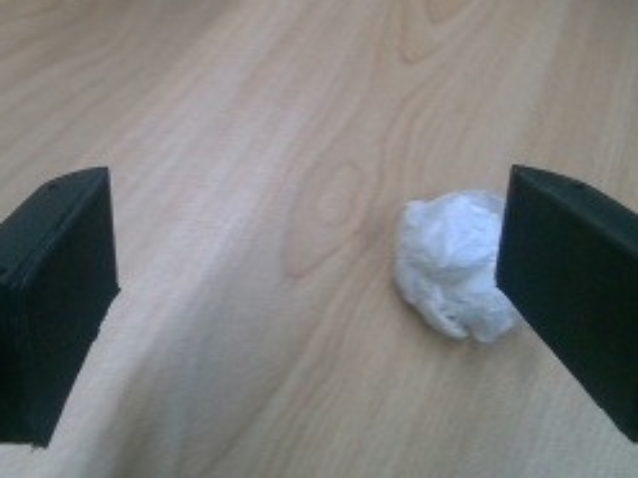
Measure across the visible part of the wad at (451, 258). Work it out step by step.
True span ~ 3.6 cm
Endpoints: (443, 196), (462, 338)
Span in pixels = sqrt((462 - 443)**2 + (338 - 196)**2) = 143 px
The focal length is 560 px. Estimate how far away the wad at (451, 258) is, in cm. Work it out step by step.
Distance from the camera = focal length * true span / span in pixels = 560 * 3.6 / 143 = 14.1 cm
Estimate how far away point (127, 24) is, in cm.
19.9
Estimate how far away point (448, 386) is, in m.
0.140
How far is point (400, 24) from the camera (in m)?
0.218
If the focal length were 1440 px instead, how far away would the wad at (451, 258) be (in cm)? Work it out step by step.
Distance from the camera = focal length * true span / span in pixels = 1440 * 3.6 / 143 = 36.3 cm
